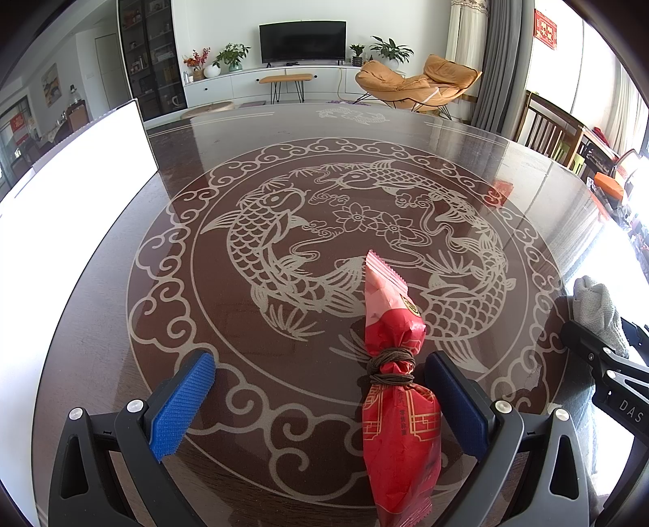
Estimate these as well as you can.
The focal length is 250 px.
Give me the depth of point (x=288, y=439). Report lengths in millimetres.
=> 92 mm, roughly.
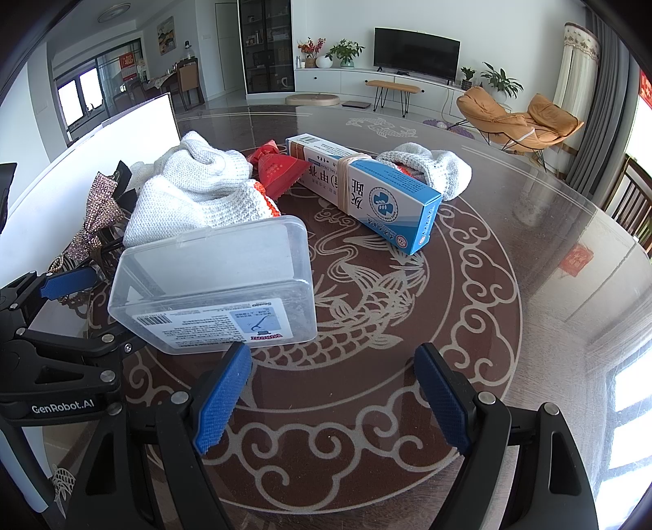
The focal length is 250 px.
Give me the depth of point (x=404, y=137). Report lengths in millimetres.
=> 296 mm, roughly.
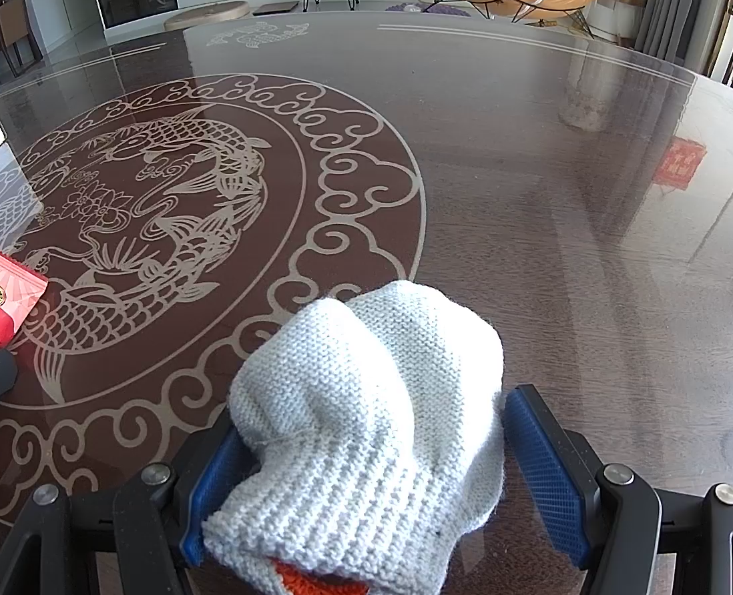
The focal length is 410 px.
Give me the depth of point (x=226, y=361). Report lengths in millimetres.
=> 137 mm, roughly.
